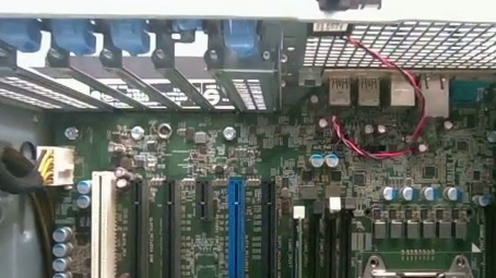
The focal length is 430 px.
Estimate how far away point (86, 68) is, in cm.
17.6
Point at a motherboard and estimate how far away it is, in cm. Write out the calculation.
Pixel: (257, 231)
Edge pixels: (62, 259), (486, 230)
Size in pixels = √((486 - 62)² + (259 - 230)²) = 425 px
Real size ≈ 27.5 cm
Distance from the camera = focal length × real size / size in pixels = 430 × 27.5 / 425 = 27.8 cm
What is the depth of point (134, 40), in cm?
15.8
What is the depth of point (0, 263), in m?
0.23
